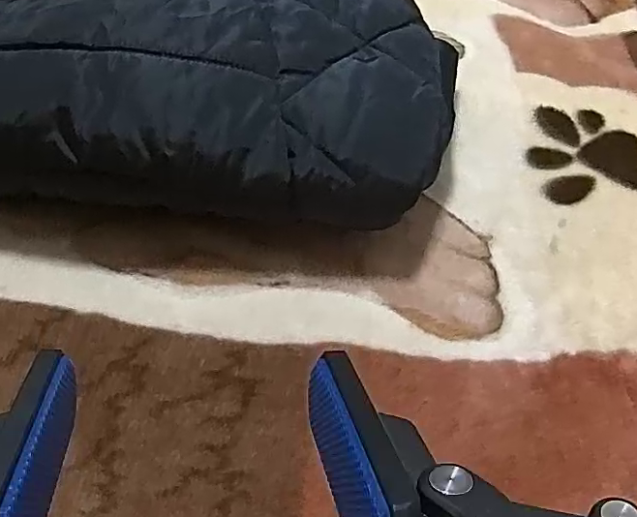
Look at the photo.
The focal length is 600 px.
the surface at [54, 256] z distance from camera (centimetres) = 36.8
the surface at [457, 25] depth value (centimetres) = 57.2
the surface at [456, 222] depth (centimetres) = 41.2
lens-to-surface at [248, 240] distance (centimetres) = 38.6
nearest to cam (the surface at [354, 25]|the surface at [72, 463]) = surface at [72, 463]
